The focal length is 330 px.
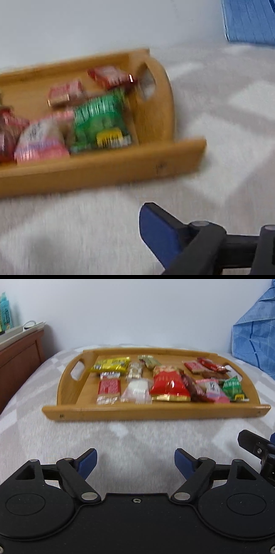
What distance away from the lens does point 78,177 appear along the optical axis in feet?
0.73

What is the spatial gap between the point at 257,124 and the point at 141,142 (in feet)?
0.37

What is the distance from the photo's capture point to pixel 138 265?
17.8cm

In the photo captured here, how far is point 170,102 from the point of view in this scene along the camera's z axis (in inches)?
10.32

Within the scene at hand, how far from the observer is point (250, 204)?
0.688ft

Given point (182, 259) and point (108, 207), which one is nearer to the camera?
point (182, 259)

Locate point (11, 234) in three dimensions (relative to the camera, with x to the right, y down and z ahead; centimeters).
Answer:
(-8.0, 6.4, 20.2)

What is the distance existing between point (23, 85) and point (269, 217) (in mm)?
346

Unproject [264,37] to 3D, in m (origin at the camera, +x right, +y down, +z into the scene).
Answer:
(0.228, -0.168, 0.538)

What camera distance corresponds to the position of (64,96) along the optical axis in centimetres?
33.2

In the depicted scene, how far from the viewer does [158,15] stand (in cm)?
64.2

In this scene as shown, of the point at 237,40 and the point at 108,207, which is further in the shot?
the point at 237,40

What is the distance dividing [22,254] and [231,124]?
20.5 centimetres

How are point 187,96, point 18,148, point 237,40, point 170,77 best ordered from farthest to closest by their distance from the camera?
point 237,40, point 170,77, point 187,96, point 18,148

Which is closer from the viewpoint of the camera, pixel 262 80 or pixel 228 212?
pixel 228 212

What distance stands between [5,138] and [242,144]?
190 millimetres

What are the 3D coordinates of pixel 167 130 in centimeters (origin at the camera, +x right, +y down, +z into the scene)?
(2.1, -0.5, 23.9)

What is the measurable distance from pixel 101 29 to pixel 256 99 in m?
0.40

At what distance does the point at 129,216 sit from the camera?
0.21 meters

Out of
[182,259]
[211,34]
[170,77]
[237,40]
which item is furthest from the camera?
[211,34]

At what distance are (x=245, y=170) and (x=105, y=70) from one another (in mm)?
215

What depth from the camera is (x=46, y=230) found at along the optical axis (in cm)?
20.3

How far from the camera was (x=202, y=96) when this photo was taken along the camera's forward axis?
13.91 inches
